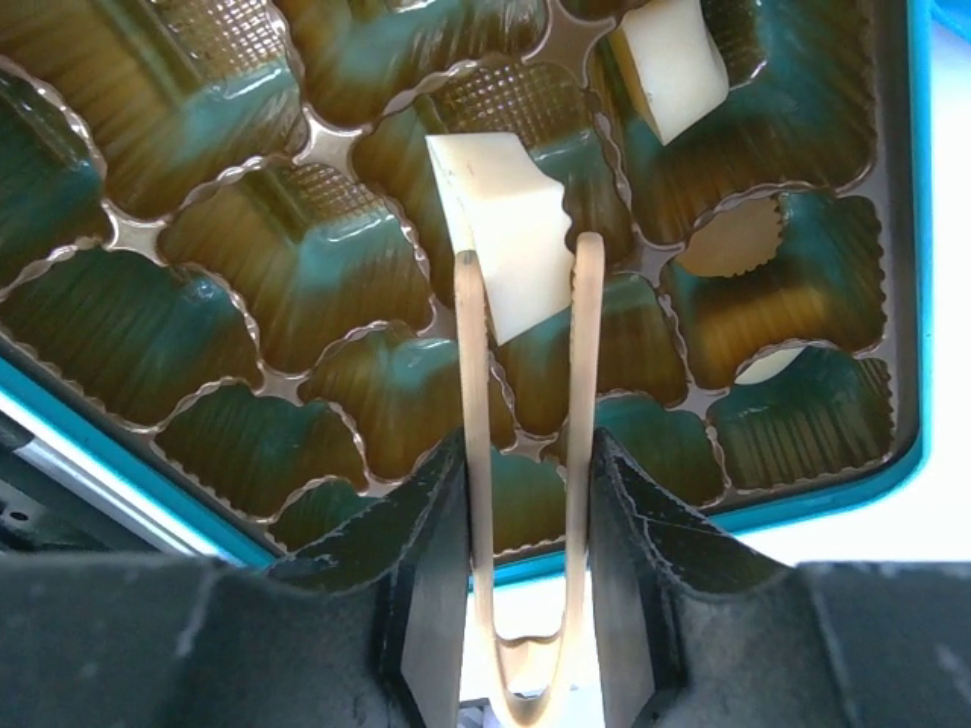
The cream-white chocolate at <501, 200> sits 2.5 inches from the gripper's fingertips.
